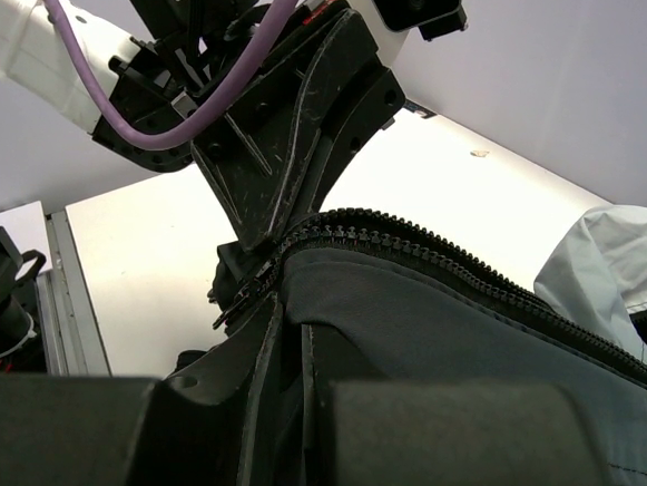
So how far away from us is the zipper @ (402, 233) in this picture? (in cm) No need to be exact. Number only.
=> 13
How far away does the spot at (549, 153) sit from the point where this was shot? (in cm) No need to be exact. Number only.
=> 71
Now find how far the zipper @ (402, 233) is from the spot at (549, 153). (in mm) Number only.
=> 681
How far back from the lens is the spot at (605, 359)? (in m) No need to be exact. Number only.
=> 0.16
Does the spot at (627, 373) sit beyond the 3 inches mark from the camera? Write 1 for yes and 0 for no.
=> 1
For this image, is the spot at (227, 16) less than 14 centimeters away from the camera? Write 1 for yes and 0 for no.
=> 0
